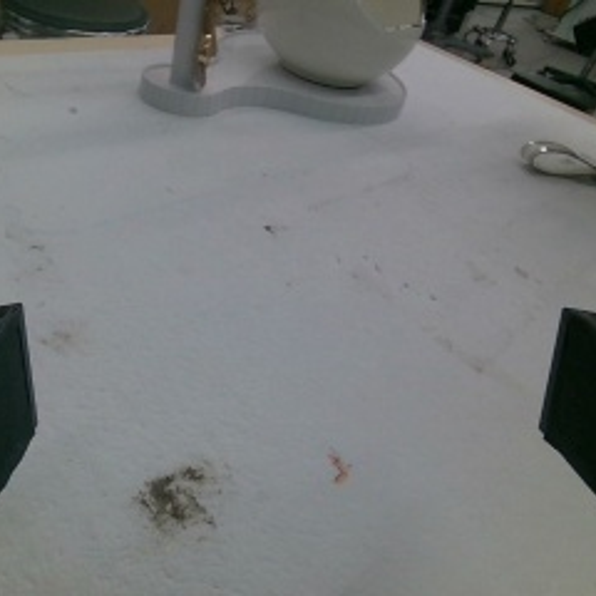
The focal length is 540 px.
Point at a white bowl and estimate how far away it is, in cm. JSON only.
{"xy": [341, 40], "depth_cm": 38.9}
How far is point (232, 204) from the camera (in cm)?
29.3
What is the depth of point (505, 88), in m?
0.61
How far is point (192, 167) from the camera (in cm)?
31.4
